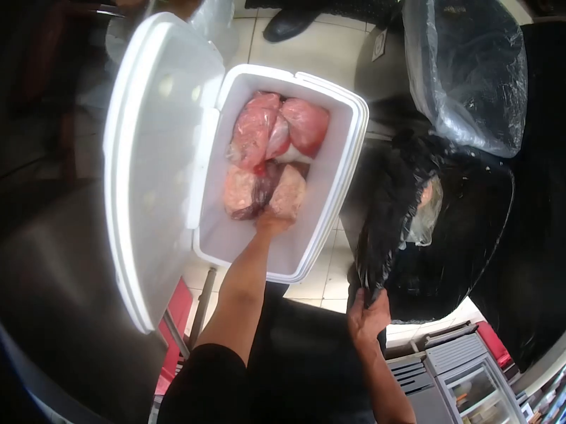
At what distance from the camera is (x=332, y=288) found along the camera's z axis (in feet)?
3.098

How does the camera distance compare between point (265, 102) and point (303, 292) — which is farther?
point (303, 292)

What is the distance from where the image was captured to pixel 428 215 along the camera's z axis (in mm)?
538

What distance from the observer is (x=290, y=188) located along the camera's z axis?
0.641 m

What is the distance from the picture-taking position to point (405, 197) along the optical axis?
29.5 centimetres

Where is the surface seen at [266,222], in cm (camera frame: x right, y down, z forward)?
(-4.4, 2.7, 57.1)

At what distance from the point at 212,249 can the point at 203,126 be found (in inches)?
13.24

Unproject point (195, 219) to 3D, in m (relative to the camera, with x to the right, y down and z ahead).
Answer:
(-0.181, 0.015, 0.421)

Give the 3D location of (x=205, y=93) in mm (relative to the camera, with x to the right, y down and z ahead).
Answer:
(-135, -197, 311)

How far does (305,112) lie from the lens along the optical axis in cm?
50.3

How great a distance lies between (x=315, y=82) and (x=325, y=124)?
198 millimetres

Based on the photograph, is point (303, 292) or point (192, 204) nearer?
point (192, 204)

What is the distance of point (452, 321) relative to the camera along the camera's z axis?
104.9 centimetres

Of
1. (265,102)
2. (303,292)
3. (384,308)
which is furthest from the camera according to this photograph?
(303,292)

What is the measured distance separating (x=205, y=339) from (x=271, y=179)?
0.540 metres

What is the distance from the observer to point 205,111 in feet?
1.084

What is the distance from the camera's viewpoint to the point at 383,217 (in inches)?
13.76

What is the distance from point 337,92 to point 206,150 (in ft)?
0.859

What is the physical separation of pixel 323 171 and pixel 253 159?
211 mm

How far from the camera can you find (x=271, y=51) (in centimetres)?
56.7

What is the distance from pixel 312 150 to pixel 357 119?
0.225 metres

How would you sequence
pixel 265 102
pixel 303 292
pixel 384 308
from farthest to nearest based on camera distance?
pixel 303 292, pixel 265 102, pixel 384 308

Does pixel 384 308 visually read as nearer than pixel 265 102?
Yes
